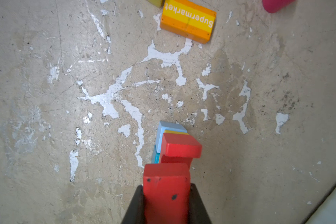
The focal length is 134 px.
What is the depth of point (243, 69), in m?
0.177
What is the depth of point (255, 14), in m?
0.167
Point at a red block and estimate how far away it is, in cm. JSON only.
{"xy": [166, 195], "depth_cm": 8.2}
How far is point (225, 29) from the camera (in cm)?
16.6
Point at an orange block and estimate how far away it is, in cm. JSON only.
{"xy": [187, 21], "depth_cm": 14.6}
